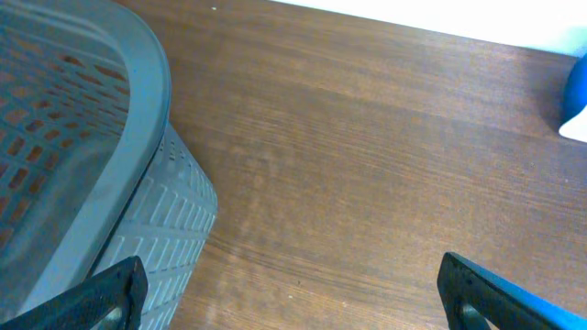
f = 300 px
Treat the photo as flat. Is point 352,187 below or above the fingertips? above
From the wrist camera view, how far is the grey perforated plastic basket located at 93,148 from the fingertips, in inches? 17 in
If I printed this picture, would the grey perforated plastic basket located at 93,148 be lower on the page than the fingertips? no
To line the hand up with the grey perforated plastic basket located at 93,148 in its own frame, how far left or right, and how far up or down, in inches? 11 in left; 3 in down
